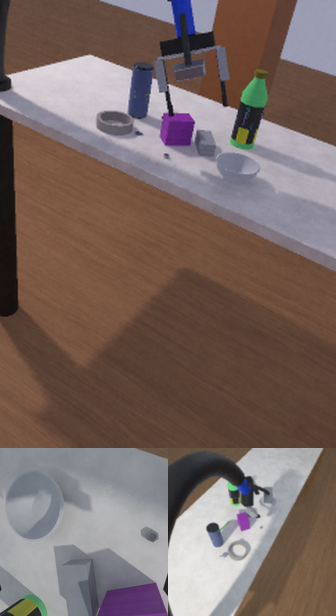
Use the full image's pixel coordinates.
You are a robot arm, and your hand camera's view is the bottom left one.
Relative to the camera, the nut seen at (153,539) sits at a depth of 174 mm.
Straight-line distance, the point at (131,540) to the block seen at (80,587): 91 mm.
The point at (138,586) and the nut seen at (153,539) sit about 65 mm from each other.
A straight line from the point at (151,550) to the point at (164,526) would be 34 mm long.
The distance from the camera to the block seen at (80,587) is 183 mm.
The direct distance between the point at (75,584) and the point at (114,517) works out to 106 mm.
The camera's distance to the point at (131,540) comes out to 189 mm.
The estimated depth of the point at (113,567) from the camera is 199 mm.
